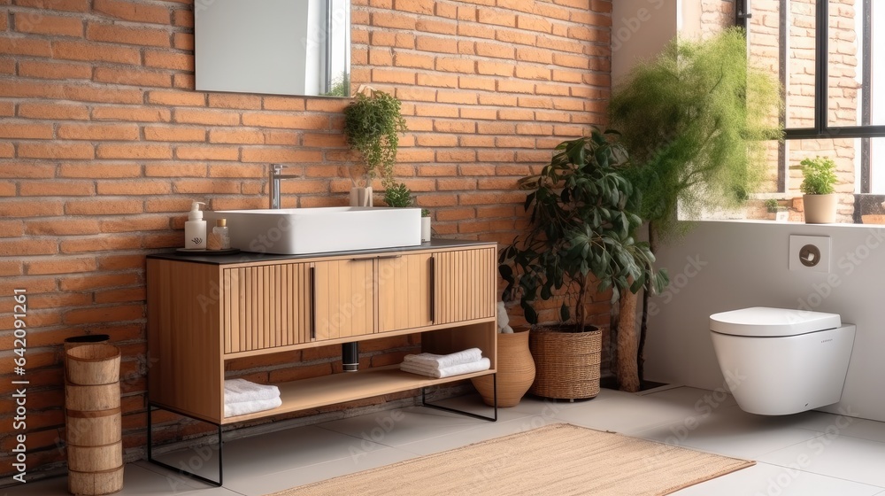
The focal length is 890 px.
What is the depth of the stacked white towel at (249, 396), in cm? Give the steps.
Edge pixels: (223, 400), (280, 391)
Physical size ≈ 20.7 cm
Apparent size = √((280 - 223)² + (400 - 391)²) = 58 px
Distance = focal length · physical size / apparent size = 890 · 20.7 / 58 = 317.6 cm
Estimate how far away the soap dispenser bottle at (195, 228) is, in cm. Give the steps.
Edge pixels: (195, 200), (195, 249)
Physical size ≈ 18.1 cm
Apparent size = 249 - 200 = 49 px
Distance = focal length · physical size / apparent size = 890 · 18.1 / 49 = 328.8 cm
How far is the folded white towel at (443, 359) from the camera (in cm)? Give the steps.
Edge pixels: (404, 361), (482, 354)
Physical size ≈ 34.0 cm
Apparent size = √((482 - 404)² + (361 - 354)²) = 78 px
Distance = focal length · physical size / apparent size = 890 · 34.0 / 78 = 387.9 cm
